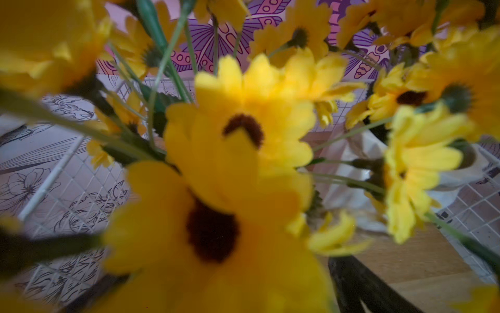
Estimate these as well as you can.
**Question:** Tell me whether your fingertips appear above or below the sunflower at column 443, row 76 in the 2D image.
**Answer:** Below.

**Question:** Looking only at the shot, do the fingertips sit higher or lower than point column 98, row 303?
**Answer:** Higher.

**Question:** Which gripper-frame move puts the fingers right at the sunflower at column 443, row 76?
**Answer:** Right: 9.2 cm, up: 8.1 cm, forward: 2.4 cm.

